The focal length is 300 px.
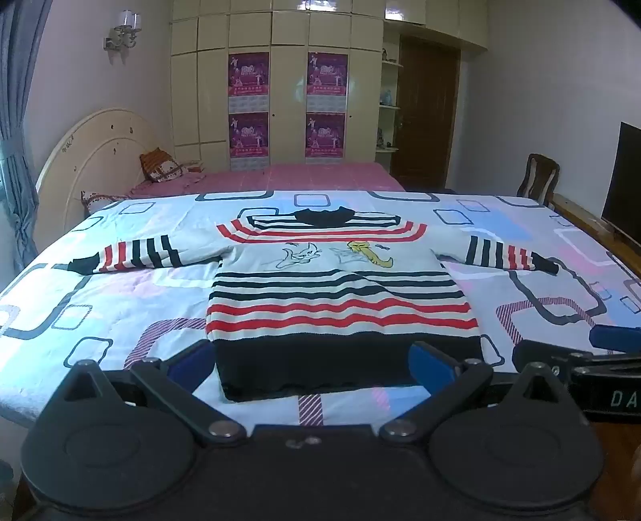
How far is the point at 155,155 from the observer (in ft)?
6.50

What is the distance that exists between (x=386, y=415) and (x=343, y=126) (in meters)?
2.96

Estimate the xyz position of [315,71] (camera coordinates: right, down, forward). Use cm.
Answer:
(-0.2, -192.8, 240.6)

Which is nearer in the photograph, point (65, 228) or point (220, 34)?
point (65, 228)

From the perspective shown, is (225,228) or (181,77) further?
(181,77)

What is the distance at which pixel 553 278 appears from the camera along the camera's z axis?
539 millimetres

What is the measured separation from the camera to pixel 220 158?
9.002ft

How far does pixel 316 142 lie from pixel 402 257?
2.56 metres

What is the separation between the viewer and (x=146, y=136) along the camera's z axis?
1888 millimetres

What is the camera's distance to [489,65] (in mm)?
2365

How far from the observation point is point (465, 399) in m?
0.07

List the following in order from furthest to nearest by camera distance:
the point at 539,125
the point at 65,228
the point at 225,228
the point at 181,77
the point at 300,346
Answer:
the point at 181,77 → the point at 539,125 → the point at 65,228 → the point at 225,228 → the point at 300,346

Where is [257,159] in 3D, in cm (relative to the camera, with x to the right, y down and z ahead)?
(-58.0, -113.4, 280.9)

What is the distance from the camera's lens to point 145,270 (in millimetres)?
522

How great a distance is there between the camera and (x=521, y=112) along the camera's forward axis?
2.11 metres

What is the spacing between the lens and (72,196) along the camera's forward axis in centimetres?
109.2

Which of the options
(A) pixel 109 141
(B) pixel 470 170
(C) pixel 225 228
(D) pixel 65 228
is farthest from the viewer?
(B) pixel 470 170

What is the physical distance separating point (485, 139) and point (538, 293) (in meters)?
3.18

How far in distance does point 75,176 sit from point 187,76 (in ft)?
5.90

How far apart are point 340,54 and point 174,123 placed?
1761 mm

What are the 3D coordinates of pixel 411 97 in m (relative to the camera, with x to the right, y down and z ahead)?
(1.157, -2.102, 3.004)

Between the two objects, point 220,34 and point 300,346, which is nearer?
point 300,346

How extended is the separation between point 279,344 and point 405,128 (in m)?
3.58
